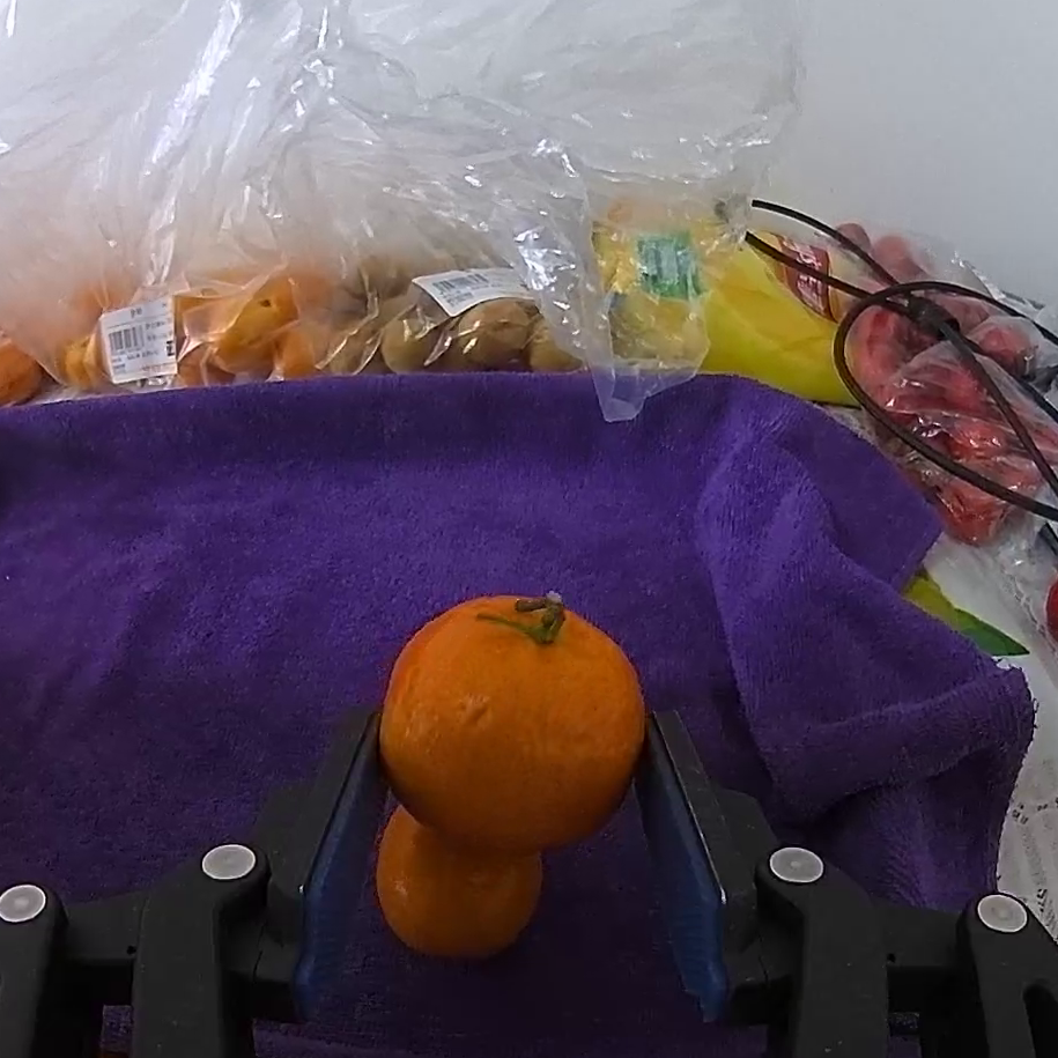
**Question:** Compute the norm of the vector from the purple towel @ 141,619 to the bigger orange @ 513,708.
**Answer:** about 15.2 centimetres

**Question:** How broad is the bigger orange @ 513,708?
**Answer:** about 4.0 centimetres

